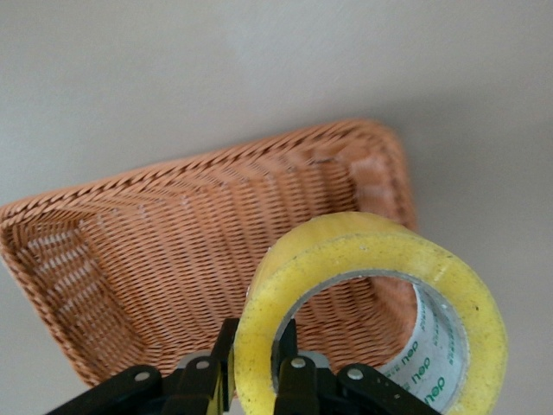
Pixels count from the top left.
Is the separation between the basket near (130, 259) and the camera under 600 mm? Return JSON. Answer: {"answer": true}
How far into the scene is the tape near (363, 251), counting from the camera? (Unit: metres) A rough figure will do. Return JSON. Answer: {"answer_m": 0.12}
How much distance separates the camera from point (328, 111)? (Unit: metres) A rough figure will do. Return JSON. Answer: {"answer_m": 0.28}
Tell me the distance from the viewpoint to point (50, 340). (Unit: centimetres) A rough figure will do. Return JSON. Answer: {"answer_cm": 41}
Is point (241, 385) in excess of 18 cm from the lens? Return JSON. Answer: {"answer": false}
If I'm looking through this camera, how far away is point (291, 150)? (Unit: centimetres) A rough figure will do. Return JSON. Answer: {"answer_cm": 23}
